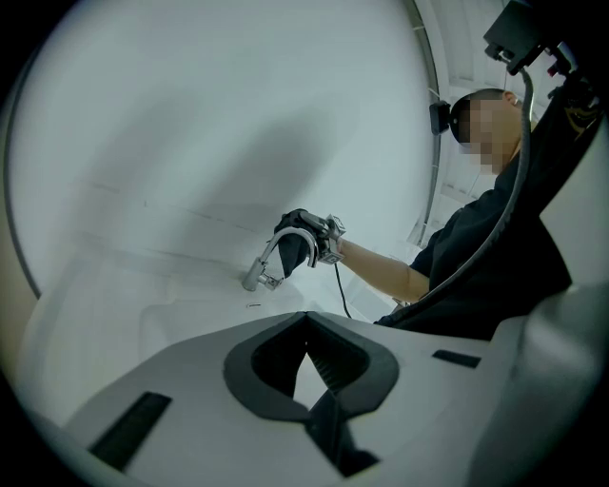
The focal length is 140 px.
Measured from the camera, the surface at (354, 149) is 50.9 cm away.
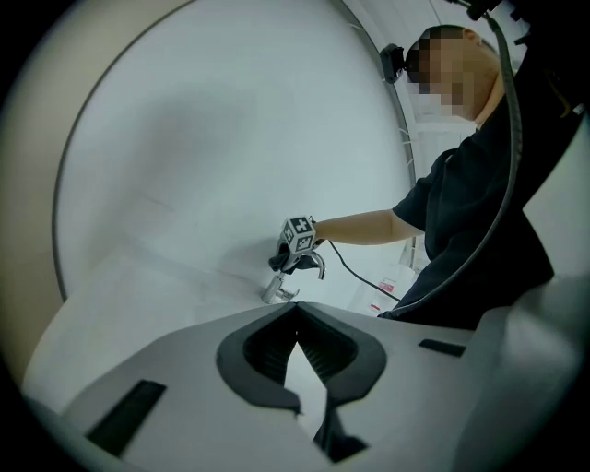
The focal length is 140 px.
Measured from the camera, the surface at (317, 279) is 76.5 cm away.
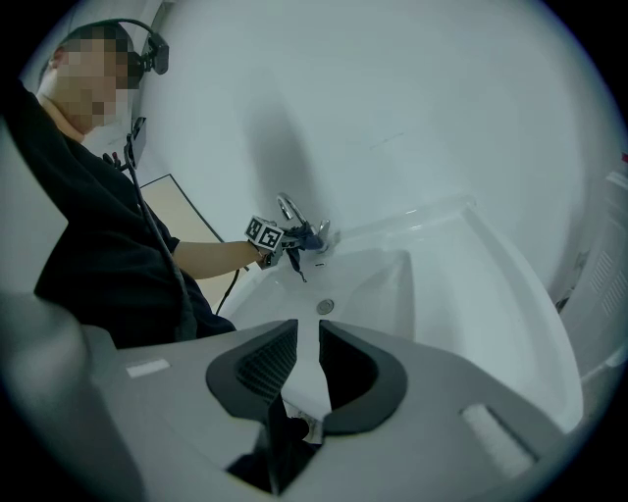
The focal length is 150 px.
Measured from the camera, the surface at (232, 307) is 59.1 cm away.
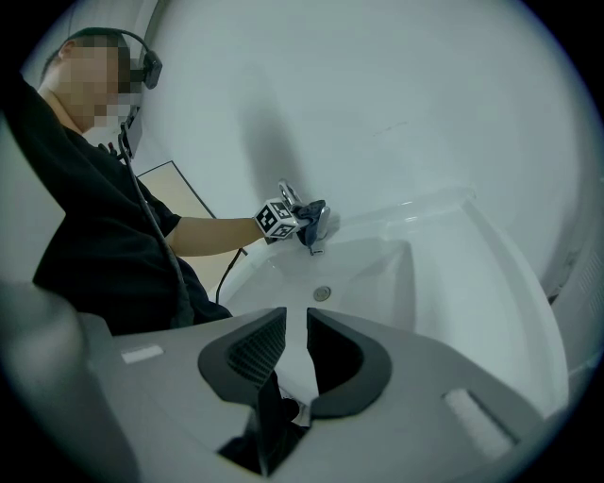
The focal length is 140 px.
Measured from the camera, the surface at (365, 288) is 41.3 cm away.
